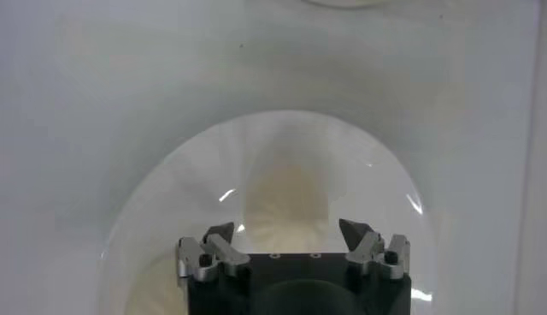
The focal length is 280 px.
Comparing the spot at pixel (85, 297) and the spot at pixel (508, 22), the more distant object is the spot at pixel (508, 22).
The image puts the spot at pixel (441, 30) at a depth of 30.6 centimetres.
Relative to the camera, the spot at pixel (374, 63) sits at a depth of 28.6 centimetres.
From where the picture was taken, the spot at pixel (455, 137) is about 31.6 centimetres away.
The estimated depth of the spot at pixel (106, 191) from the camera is 22.8 centimetres.
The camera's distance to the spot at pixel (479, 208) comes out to 32.8 centimetres.
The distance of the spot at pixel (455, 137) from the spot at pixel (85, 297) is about 39.4 centimetres.
